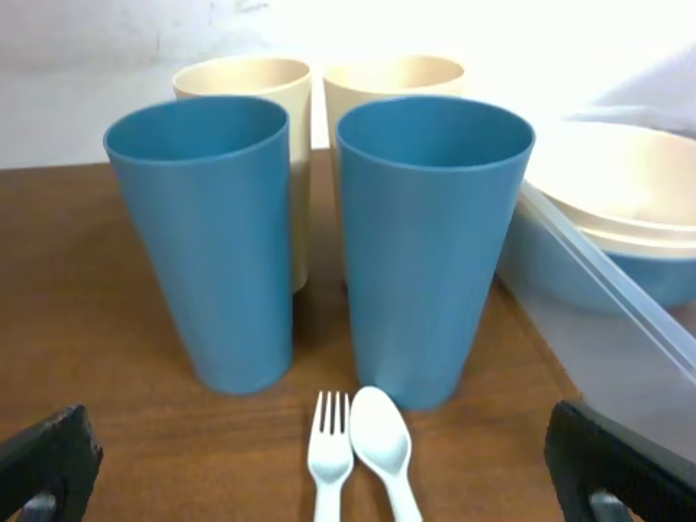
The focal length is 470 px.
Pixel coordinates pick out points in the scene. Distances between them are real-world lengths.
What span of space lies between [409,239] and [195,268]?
0.108 m

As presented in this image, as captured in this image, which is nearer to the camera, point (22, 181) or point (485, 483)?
point (485, 483)

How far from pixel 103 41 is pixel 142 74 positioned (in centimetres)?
5.1

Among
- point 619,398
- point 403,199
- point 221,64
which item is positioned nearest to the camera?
point 403,199

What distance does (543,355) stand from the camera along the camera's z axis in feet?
1.078

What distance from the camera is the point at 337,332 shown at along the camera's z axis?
0.348 m

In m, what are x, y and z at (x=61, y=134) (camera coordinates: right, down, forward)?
(-0.357, -0.158, 0.566)

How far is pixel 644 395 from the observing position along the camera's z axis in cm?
24.3

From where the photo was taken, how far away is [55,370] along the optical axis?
319mm

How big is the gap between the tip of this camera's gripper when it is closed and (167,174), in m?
0.144

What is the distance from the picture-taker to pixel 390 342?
0.260 metres

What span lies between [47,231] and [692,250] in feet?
1.805

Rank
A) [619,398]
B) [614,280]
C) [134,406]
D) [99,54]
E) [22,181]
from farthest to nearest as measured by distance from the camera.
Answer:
[22,181] > [99,54] > [134,406] > [619,398] > [614,280]

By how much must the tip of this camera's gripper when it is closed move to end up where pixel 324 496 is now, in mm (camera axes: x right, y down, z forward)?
(-7, 87, 146)

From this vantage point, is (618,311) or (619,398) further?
(619,398)

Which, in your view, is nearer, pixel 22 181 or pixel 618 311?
pixel 618 311

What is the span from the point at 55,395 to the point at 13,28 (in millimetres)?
429

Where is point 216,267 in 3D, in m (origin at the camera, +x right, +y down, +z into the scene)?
(-0.067, 0.003, 0.235)

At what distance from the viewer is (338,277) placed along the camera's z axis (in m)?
0.399

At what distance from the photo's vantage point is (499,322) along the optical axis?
35.4 centimetres

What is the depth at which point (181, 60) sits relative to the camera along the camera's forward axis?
0.534m

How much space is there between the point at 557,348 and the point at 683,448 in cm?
10.3

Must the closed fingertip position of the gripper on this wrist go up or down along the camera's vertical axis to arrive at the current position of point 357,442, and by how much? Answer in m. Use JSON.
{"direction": "down", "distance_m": 0.069}

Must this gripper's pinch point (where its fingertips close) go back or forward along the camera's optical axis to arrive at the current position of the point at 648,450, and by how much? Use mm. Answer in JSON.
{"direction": "back", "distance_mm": 22}

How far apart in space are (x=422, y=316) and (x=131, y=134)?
178 millimetres

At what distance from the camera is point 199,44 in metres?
0.526

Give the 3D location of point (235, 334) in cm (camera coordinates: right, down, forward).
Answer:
(-6.5, 4.2, 26.9)
